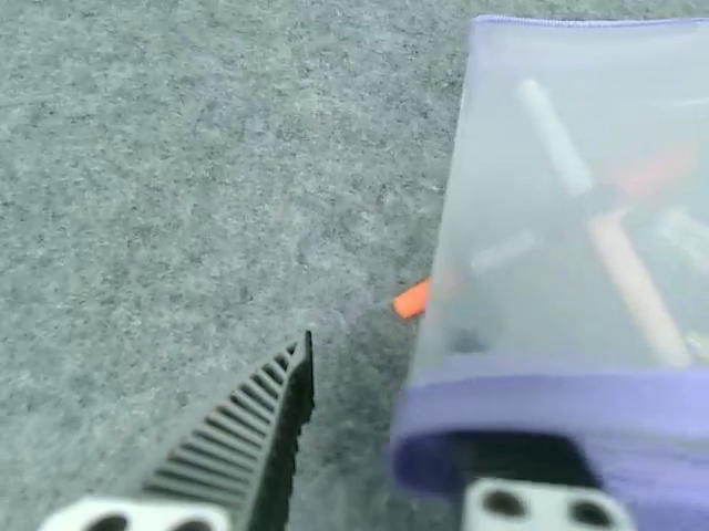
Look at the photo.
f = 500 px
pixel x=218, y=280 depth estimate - 189 millimetres
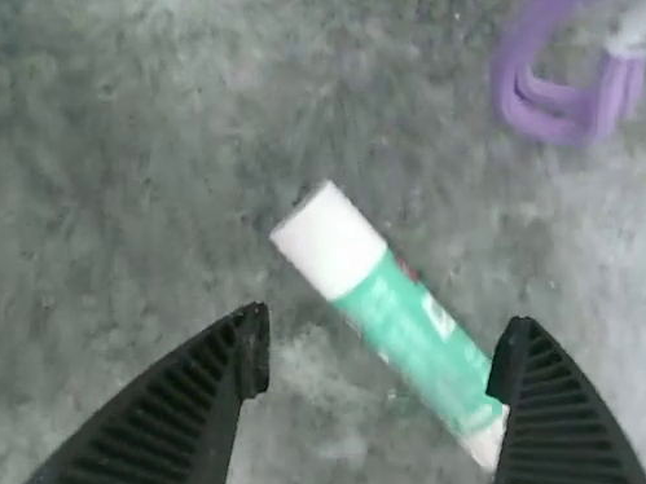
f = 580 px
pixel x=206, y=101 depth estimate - 145 millimetres
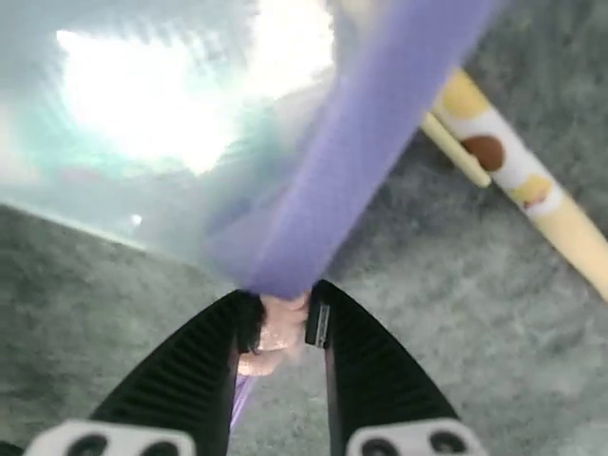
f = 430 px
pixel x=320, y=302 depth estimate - 119 millimetres
